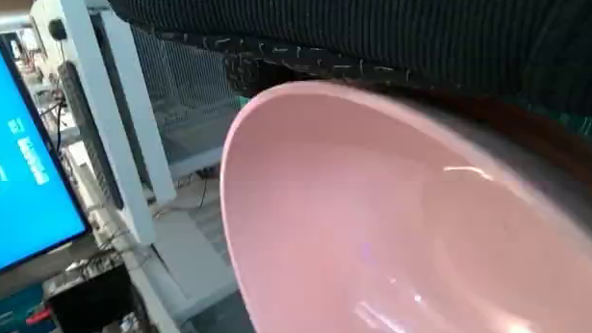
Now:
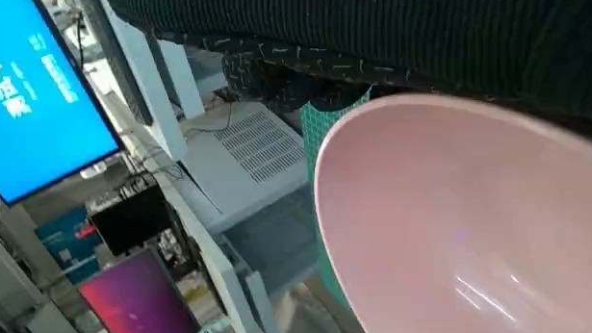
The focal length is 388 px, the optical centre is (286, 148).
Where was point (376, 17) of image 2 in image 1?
on the gripper
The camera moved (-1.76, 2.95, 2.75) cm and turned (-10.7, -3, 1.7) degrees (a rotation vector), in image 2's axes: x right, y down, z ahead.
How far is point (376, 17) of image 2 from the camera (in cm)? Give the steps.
Same point in image 1: it moves with the camera, so can't triangulate
Estimated depth: about 5.9 cm
